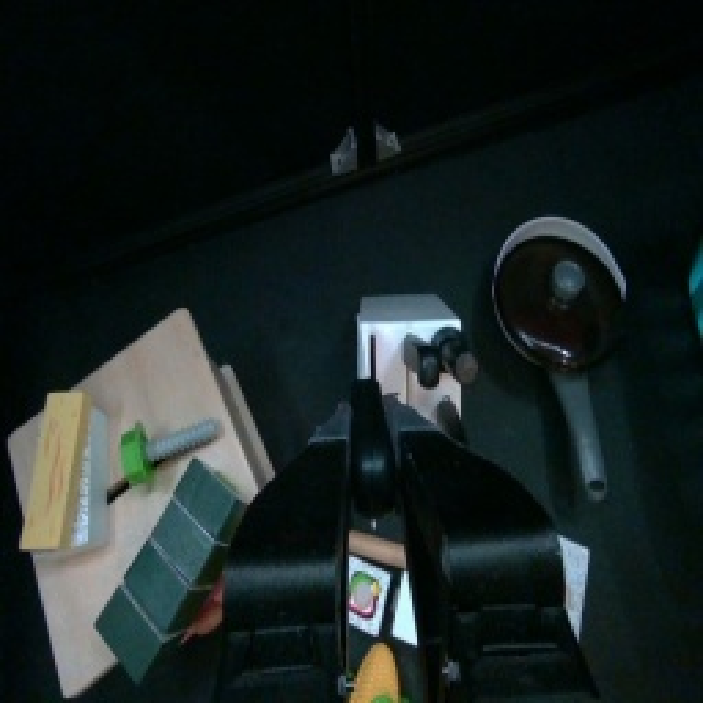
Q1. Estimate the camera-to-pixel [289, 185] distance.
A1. 19.8 in

